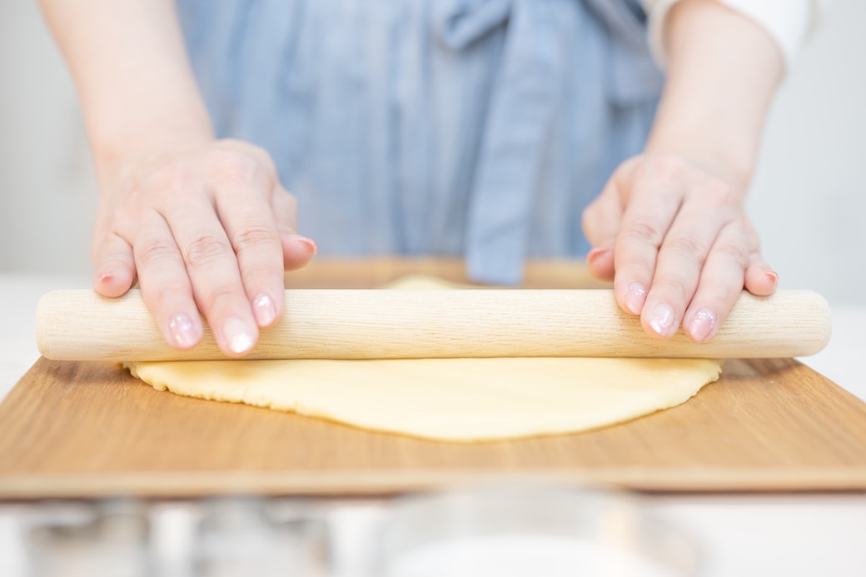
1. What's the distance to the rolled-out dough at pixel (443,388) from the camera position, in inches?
roughly 20.0 inches
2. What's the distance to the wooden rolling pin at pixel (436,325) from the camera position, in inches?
roughly 21.2 inches
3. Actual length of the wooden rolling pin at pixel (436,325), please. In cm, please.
roughly 33.7 centimeters
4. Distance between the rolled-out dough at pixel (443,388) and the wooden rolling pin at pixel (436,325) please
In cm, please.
roughly 4.0 centimeters
